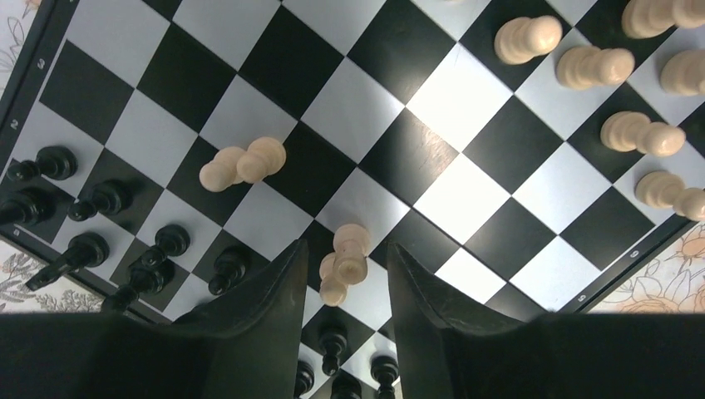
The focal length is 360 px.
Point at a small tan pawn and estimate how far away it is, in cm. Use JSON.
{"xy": [662, 191], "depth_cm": 15.0}
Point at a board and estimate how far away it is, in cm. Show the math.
Location: (446, 151)
Edge pixels: (56, 199), (635, 199)
Size in pixels = 635 - 56 = 579 px
True size ~ 26.9 cm
Depth = focal length * true size / size in pixels = 360 * 26.9 / 579 = 16.7 cm
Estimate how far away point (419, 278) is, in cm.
10.0
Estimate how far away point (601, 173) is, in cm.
15.7
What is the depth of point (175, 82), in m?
0.149
